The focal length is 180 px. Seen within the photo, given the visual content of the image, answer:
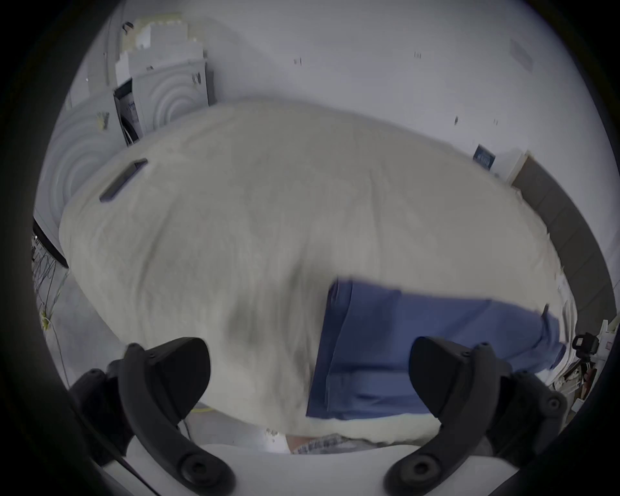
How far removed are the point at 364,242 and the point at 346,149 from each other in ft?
0.95

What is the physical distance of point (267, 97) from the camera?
898 mm

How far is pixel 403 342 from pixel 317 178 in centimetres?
28.8

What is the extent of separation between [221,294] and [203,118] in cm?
76.6

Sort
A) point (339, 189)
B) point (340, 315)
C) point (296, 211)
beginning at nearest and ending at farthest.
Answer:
point (340, 315), point (296, 211), point (339, 189)

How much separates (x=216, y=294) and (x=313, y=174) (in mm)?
259

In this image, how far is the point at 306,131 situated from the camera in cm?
46.0

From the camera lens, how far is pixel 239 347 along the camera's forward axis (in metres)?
0.15

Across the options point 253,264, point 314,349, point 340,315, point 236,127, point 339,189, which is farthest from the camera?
point 236,127

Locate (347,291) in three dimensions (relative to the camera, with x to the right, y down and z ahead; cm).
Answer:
(4.1, 4.8, 19.9)

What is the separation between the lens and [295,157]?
355mm

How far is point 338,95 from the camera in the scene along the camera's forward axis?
32.25 inches

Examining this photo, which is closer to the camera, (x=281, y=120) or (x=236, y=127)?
(x=236, y=127)

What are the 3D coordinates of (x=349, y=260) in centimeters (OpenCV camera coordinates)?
(4.9, 1.5, 22.3)

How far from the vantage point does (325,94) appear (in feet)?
2.72

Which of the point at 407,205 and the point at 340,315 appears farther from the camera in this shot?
the point at 407,205

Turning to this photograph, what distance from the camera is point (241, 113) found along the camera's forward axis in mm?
576

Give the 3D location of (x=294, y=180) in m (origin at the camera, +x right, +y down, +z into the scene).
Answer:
(-0.028, -0.121, 0.306)

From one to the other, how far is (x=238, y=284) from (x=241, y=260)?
0.03m

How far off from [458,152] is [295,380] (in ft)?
4.12

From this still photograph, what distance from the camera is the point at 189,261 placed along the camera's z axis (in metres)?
0.20

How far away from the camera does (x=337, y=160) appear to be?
1.188 ft

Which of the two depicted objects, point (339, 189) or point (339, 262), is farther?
point (339, 189)
